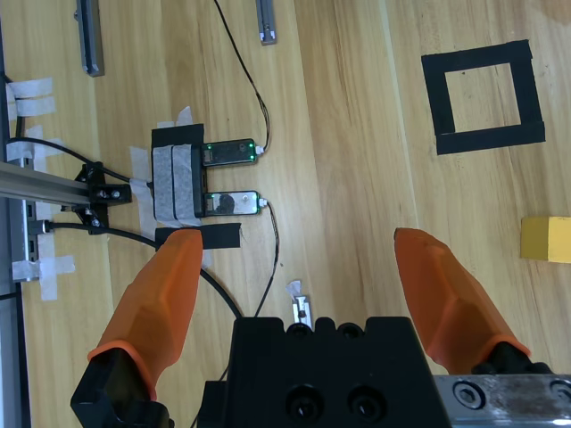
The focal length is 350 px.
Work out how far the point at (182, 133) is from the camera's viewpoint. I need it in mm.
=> 364 millimeters
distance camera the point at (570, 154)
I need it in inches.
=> 13.0 inches
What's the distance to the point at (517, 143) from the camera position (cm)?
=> 33.5 centimeters
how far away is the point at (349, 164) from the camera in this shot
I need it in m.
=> 0.348 meters
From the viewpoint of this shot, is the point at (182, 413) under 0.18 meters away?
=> No
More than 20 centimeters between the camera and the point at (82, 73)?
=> Yes
